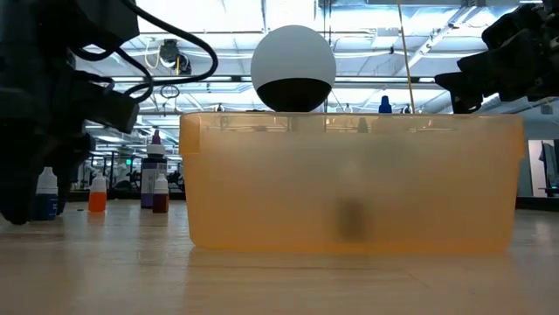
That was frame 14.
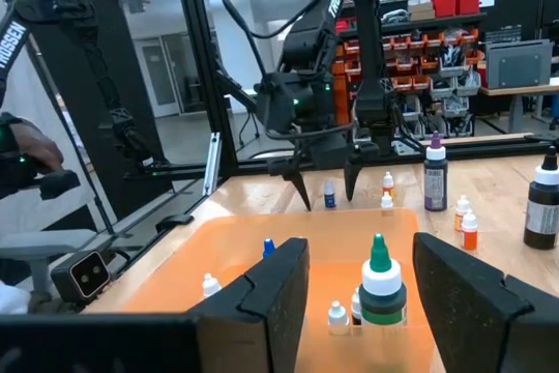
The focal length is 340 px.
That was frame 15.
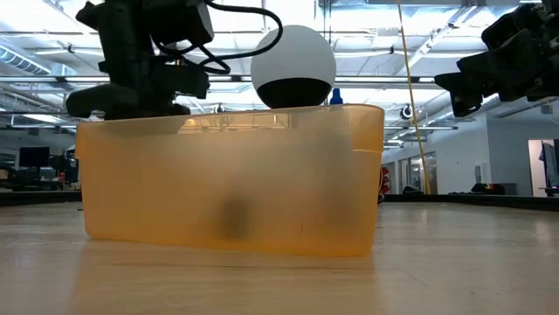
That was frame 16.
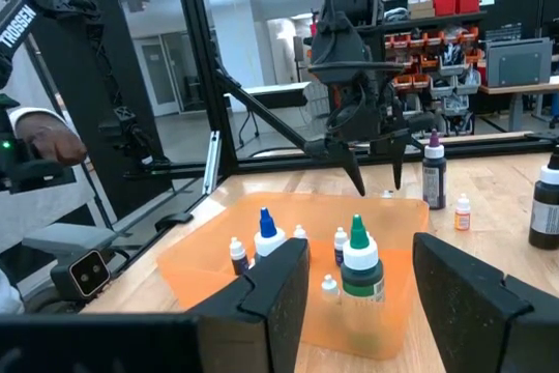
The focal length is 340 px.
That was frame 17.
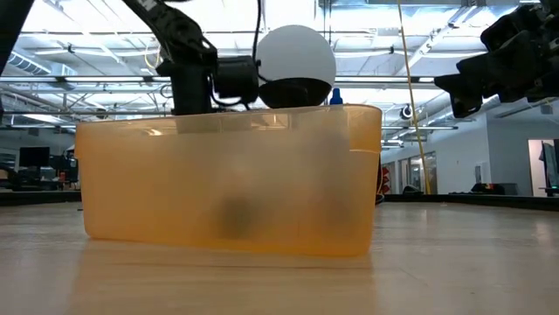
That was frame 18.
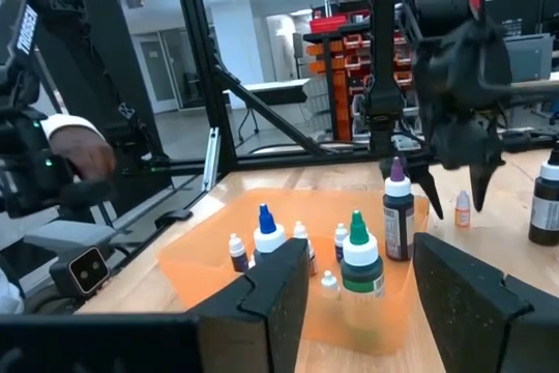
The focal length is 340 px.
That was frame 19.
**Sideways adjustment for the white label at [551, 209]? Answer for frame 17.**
23.8 centimetres right.

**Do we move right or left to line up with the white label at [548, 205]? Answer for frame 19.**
Right.

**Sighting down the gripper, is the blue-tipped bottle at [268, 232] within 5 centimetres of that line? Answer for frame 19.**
No.

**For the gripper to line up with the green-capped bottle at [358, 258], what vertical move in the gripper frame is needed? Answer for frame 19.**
8.6 centimetres down.

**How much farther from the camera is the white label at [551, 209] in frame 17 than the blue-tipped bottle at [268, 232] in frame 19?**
7.3 centimetres.

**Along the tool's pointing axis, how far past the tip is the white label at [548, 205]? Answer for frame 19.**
~24.7 centimetres.

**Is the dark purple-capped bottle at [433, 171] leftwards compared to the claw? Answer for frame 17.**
No.

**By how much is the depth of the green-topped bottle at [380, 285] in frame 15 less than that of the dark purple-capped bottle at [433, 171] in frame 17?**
25.5 centimetres.

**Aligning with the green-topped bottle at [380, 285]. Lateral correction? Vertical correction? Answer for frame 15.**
2.6 centimetres right and 9.3 centimetres down.

